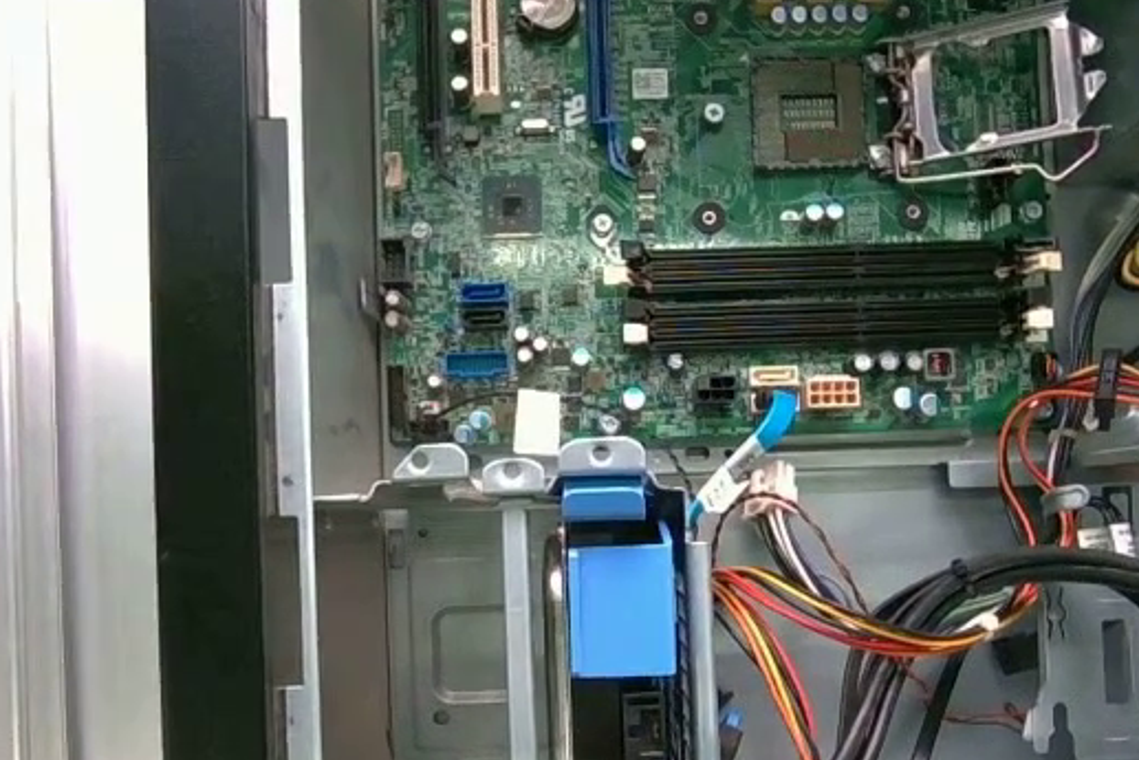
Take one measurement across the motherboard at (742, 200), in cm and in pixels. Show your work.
True size ≈ 25.0 cm
Endpoints: (380, 200), (1045, 200)
Size in the image = 1045 − 380 = 665 px
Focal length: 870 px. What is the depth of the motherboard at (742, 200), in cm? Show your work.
Depth = focal length × true size / size in the image = 870 × 25.0 / 665 = 32.7 cm
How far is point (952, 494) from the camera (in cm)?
33.6
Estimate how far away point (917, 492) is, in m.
0.337
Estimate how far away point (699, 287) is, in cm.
31.9
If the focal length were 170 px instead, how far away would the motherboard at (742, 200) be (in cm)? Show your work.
Depth = focal length × true size / size in the image = 170 × 25.0 / 665 = 6.4 cm
